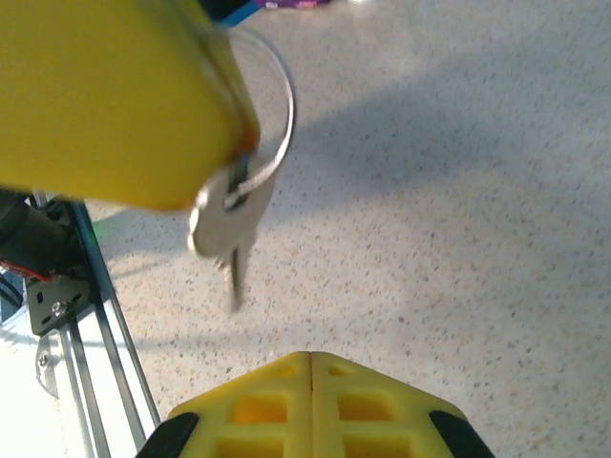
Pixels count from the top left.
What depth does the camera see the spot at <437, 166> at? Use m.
The range from the camera to the spot at <437, 166> is 0.334 m.

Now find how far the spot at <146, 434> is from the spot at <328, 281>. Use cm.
The vector from the spot at <328, 281> to the spot at <146, 434> has a length of 18.0 cm.

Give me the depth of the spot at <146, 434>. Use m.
From the lens, the spot at <146, 434> is about 0.278 m away.

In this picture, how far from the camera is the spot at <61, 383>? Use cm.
Measured from the camera, the spot at <61, 383> is 32.8 cm away.

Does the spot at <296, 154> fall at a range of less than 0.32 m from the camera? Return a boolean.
false

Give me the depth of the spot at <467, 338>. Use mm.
The spot at <467, 338> appears at a camera distance of 249 mm.

